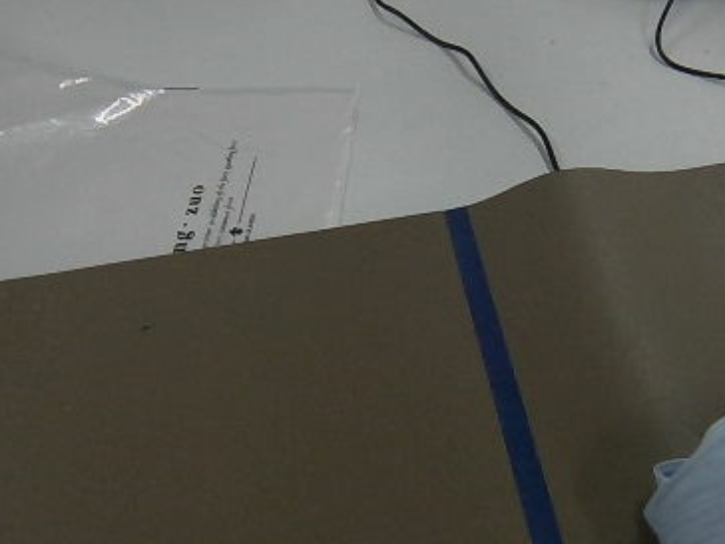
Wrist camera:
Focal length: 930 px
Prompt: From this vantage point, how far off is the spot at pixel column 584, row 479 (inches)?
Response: ~12.2 in

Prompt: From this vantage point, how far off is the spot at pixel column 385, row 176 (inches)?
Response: ~22.8 in

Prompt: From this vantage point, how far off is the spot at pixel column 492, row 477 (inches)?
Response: ~12.4 in

